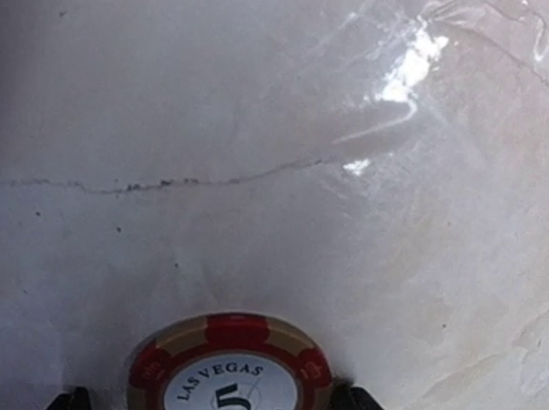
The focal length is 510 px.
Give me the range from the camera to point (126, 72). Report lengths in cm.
6.9 cm
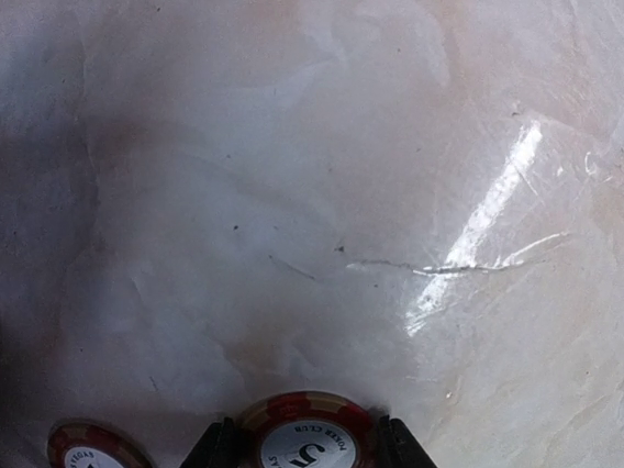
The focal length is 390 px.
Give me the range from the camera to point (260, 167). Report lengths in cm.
8.3 cm
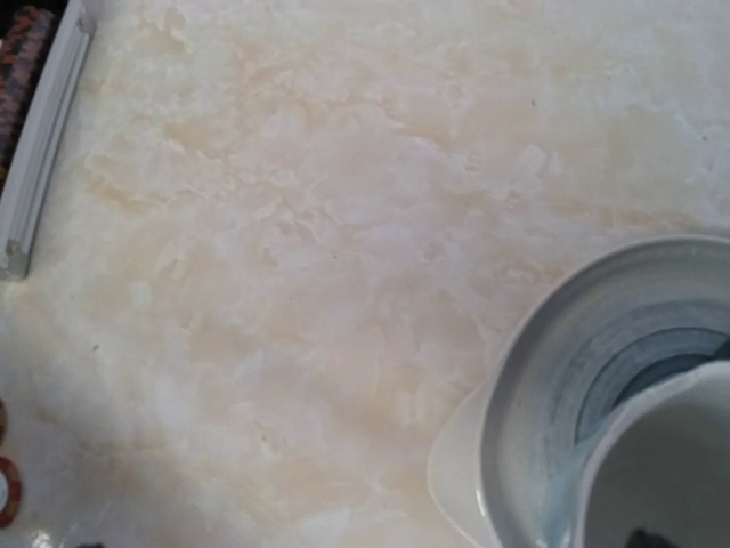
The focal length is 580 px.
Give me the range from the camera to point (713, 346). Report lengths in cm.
23.2 cm
